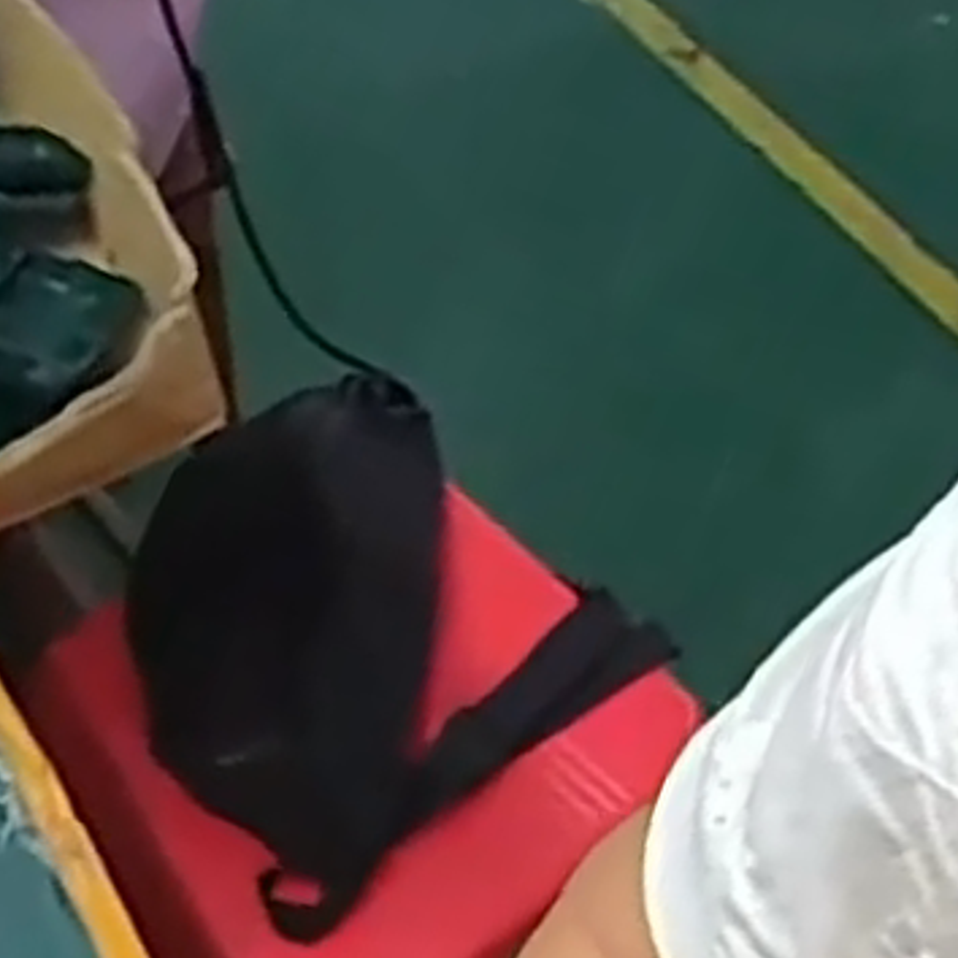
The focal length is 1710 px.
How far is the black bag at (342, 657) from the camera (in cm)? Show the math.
Opposite edges: (280, 936), (664, 631)
Physical size ≈ 24.1 cm
Size in pixels = sqrt((664 - 280)^2 + (936 - 631)^2) = 490 px
Distance from the camera = focal length * physical size / size in pixels = 1710 * 24.1 / 490 = 84.1 cm
